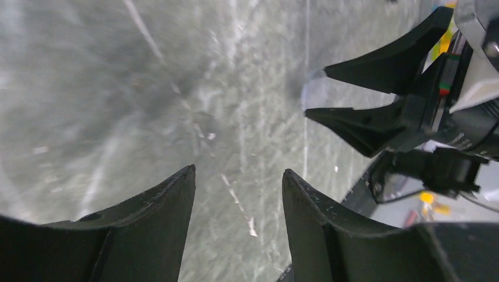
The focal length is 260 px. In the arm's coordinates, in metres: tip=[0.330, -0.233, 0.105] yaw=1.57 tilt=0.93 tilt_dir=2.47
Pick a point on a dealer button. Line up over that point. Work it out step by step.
Dealer button: pixel (313, 94)
Spot straight below the gripper: (172, 144)
Error right in the picture: about 0.193 m
Error up in the picture: about 0.042 m
Picture right, in the arm's axes = (cos(yaw), sin(yaw)) = (cos(1.57), sin(1.57)) = (0.001, 1.000)
Picture up, in the arm's axes = (-sin(yaw), cos(yaw)) = (-1.000, 0.001)
Move = error right * picture right + error up * picture up = 0.193 * (0.001, 1.000) + 0.042 * (-1.000, 0.001) = (-0.042, 0.193) m
New position = tip + move = (0.330, -0.233) + (-0.042, 0.193) = (0.288, -0.040) m
Length of the move = sqrt((-0.042)^2 + 0.193^2) = 0.198 m
Lined up before the move (within 0.02 m)? 0.198 >= 0.02, so no
